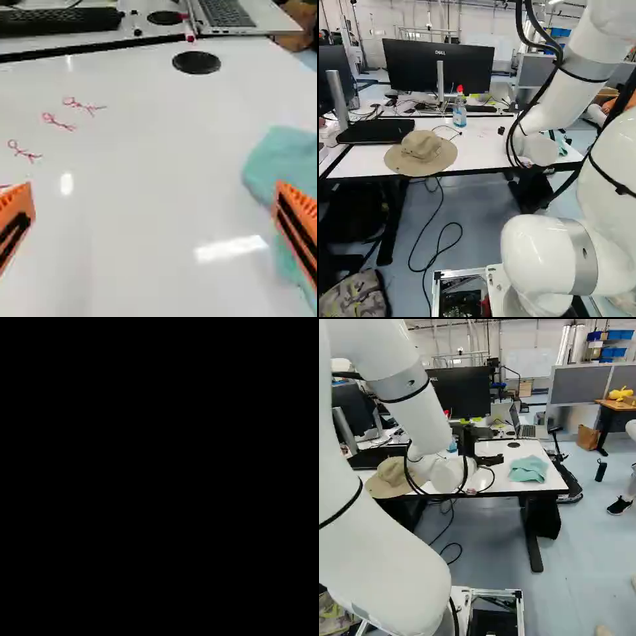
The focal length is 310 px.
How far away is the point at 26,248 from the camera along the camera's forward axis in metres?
0.291

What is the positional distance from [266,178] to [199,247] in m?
0.104

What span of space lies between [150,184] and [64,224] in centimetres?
10.0

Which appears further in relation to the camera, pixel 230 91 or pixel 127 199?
pixel 230 91

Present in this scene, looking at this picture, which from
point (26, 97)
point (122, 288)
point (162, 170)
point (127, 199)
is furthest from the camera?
point (26, 97)

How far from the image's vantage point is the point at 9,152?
0.381 metres

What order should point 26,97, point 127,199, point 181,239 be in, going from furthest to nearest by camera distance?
point 26,97, point 127,199, point 181,239

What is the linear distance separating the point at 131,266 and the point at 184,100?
10.79 inches

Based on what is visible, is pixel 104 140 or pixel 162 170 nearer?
pixel 162 170

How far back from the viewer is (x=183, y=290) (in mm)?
270

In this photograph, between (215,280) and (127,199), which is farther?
(127,199)

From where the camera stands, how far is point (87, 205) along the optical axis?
32.7cm

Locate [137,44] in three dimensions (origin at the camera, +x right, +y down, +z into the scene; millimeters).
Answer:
(-45, -244, 626)

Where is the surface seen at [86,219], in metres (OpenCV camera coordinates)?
(-0.074, 0.060, 0.315)

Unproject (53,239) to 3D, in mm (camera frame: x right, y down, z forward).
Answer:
(-101, 76, 298)

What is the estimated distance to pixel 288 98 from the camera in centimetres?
47.9

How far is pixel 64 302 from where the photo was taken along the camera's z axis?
25.9 cm

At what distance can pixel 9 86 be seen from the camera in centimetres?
49.2

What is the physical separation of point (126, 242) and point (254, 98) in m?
0.308

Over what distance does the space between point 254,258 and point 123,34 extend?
519 millimetres

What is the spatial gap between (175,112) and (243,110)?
4.01 inches

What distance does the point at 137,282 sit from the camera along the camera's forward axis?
0.273 m

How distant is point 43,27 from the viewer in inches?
24.00
